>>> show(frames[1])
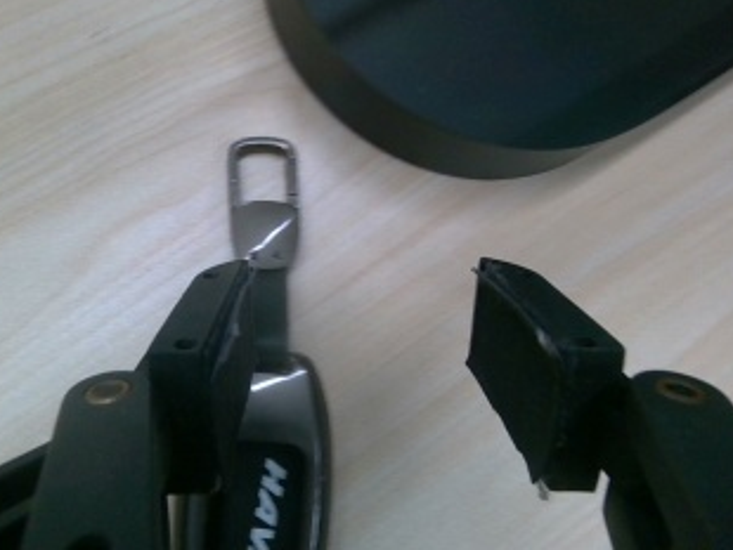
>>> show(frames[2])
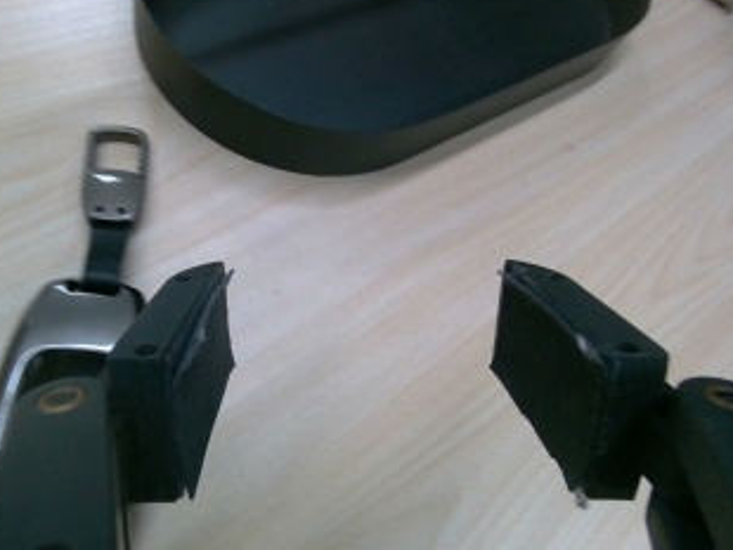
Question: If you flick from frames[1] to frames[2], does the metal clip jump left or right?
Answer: Left

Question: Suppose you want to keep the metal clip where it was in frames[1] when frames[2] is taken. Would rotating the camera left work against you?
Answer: No

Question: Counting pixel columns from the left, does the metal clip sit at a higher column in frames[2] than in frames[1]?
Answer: No

